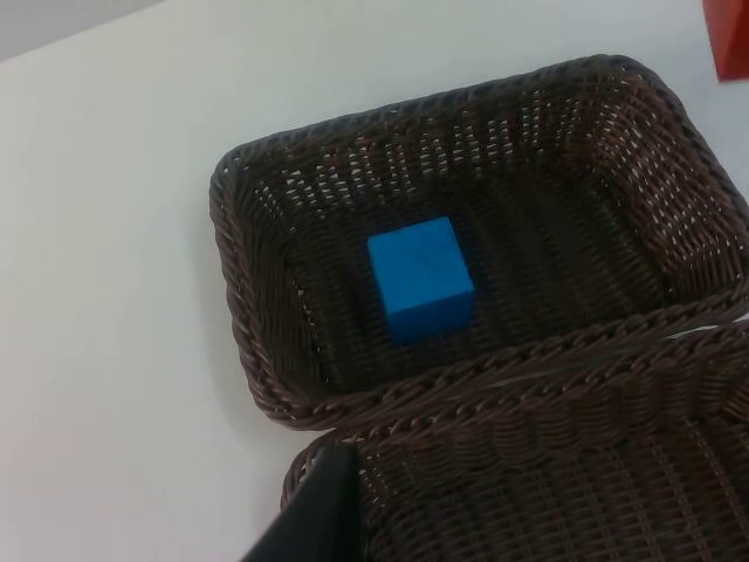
If the red cube near (727, 49) stays put, which way does the blue cube near (423, 278) go to reach it, right or left?
(A) right (B) left
Answer:
(A)
Left or right: which way does the blue cube near (423, 278) travel to reach the basket near (593, 210) in this shot?
(A) right (B) left
Answer:
(A)
Please say whether the blue cube near (423, 278) is too wide for gripper fingers that open to 10 cm.
(A) No (B) Yes
Answer:
(A)
If a person carried the basket near (593, 210) to the red cube near (727, 49), would they be moving it farther from the camera or closer to the camera?
(A) closer (B) farther
Answer:
(A)
camera-relative depth of the blue cube near (423, 278) versus the red cube near (727, 49): farther or closer?
(A) closer (B) farther
Answer:
(B)
In the image, does the red cube near (727, 49) appear up or down from the blue cube near (423, 278)?
(A) up (B) down
Answer:
(A)
